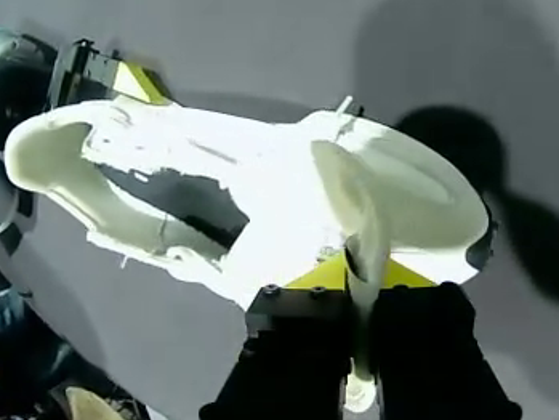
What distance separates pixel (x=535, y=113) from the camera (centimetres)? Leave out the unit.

14.7

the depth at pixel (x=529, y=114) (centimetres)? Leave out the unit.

14.9

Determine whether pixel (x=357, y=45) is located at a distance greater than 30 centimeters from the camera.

Nope

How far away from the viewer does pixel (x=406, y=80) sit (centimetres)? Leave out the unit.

17.5

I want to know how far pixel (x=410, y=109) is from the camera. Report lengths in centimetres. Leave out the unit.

17.8

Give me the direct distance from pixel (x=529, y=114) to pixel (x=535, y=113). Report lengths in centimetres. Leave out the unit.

0.4

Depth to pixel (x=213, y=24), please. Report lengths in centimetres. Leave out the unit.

21.7

